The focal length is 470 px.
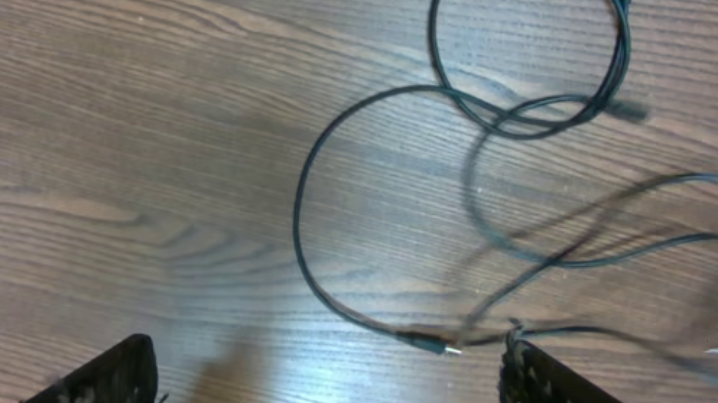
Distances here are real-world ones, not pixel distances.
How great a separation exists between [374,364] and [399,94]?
215mm

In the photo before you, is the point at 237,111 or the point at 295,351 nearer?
the point at 237,111

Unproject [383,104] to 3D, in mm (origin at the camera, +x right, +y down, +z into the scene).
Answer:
(17, -70, 341)

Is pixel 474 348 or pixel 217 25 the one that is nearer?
pixel 217 25

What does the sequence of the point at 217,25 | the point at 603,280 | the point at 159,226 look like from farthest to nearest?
the point at 603,280 > the point at 159,226 > the point at 217,25

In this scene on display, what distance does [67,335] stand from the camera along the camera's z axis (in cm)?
36.8

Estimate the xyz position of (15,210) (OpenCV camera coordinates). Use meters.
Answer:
(-0.265, 0.007, 0.344)

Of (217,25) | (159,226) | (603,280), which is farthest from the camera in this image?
(603,280)

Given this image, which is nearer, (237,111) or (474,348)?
(237,111)

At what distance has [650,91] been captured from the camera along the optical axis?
34.8cm

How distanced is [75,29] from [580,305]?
1.421ft

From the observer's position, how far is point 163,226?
0.352 meters

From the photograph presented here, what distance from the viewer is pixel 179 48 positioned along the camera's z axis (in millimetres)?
326

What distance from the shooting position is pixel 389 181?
353 millimetres

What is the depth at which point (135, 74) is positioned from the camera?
0.328 m

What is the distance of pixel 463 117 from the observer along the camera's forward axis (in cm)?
34.6

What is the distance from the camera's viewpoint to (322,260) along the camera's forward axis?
36.4 centimetres

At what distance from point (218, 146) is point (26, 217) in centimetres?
16.2

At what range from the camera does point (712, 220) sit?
1.217 feet

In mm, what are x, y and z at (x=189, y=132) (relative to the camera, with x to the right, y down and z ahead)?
(-125, -51, 339)

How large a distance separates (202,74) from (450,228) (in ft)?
0.708

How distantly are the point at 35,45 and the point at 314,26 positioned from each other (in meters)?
0.201

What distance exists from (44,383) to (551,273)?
423 millimetres
